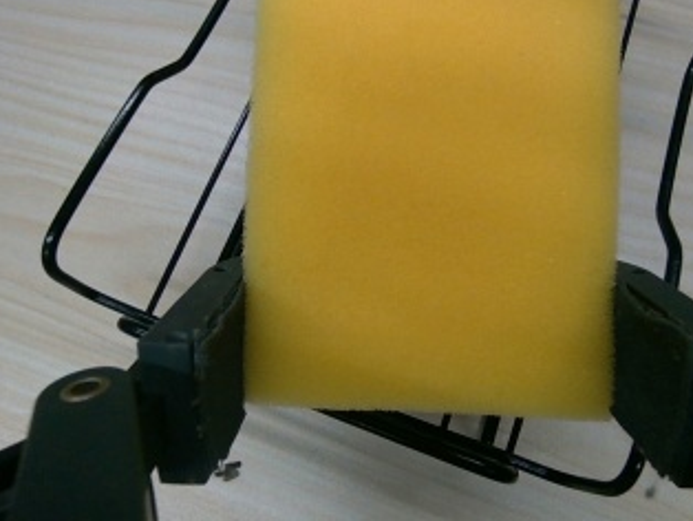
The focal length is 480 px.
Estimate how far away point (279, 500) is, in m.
0.152
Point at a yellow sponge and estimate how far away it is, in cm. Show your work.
Position in the image: (435, 135)
Opposite edges: (249, 196), (615, 204)
Apparent size = √((615 − 249)² + (204 − 196)²) = 366 px
Real size ≈ 6.4 cm
Distance = focal length × real size / apparent size = 480 × 6.4 / 366 = 8.4 cm
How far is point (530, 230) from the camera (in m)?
0.082
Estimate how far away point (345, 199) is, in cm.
8.3
